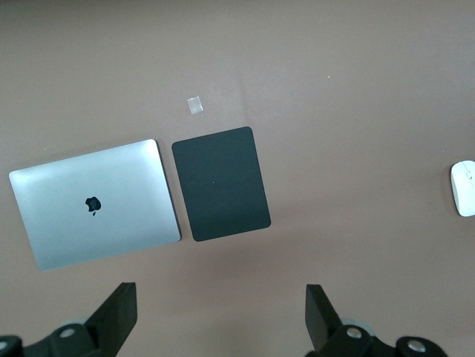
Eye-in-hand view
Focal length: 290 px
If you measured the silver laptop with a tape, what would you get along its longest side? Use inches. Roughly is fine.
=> 12
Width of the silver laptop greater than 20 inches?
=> no
